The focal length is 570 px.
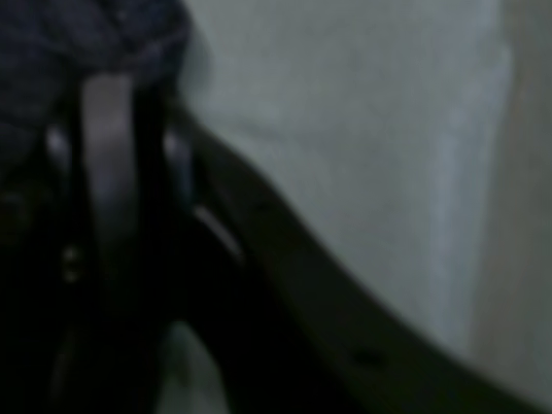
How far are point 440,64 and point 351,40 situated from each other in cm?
2.0

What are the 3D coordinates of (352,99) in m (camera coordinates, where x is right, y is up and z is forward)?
(0.016, 0.024, 0.131)

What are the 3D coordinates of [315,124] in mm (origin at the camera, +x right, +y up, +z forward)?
(8, 18, 129)

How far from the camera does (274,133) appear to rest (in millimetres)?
127

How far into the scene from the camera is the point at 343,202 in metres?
0.129

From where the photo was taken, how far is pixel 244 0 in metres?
0.128

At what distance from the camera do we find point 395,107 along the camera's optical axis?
0.132m

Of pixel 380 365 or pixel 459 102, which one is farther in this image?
pixel 459 102

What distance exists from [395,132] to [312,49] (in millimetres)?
26

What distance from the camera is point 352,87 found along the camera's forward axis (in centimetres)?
13.1

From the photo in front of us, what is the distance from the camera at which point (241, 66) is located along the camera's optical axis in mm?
126

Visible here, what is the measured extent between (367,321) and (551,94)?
0.093 meters

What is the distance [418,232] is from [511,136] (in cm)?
2.9

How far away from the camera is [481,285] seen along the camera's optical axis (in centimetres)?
13.2

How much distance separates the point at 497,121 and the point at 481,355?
50 millimetres

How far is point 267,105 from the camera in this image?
127 millimetres

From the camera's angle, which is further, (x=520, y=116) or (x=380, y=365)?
(x=520, y=116)

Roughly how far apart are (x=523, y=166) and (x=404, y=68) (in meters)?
0.032

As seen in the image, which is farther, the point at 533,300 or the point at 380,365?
the point at 533,300

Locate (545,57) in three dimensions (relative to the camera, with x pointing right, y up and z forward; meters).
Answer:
(0.057, 0.033, 0.139)

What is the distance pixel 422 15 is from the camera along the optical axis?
0.444ft
